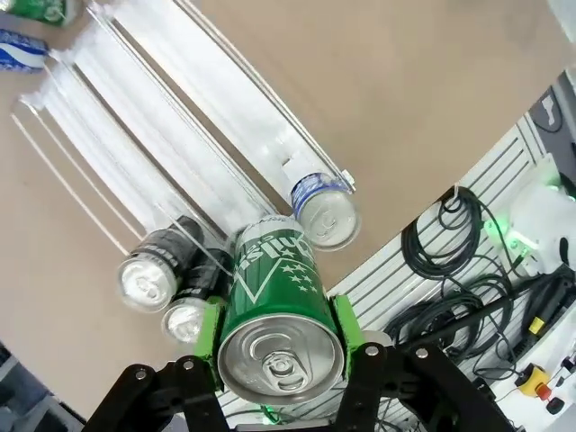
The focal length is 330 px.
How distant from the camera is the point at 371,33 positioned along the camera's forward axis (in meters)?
0.340

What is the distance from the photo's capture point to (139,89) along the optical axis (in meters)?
0.340

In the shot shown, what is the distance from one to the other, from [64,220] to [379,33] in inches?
19.11

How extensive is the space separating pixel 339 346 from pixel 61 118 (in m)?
0.427

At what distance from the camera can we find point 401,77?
14.05 inches

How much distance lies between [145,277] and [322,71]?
0.290 m

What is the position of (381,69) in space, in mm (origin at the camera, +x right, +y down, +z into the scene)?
(112, -180, 354)

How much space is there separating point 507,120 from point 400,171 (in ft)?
0.618

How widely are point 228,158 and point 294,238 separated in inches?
8.31

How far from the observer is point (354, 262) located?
0.423 metres

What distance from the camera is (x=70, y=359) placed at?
458 mm

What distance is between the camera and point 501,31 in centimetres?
33.8

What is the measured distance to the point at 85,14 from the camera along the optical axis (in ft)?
1.006

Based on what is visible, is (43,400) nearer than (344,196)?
No

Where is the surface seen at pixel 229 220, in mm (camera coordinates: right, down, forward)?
(-69, 0, 388)

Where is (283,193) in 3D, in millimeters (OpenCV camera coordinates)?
(-4, -31, 383)

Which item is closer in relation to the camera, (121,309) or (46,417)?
(121,309)

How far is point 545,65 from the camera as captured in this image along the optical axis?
35.1 centimetres

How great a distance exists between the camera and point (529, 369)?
613mm

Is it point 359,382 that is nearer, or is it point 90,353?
point 359,382

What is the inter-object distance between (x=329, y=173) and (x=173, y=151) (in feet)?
0.614

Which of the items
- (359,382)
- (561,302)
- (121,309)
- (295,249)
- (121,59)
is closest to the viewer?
(359,382)

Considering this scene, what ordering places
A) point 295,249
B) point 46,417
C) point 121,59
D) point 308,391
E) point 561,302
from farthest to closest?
point 46,417 → point 561,302 → point 121,59 → point 295,249 → point 308,391
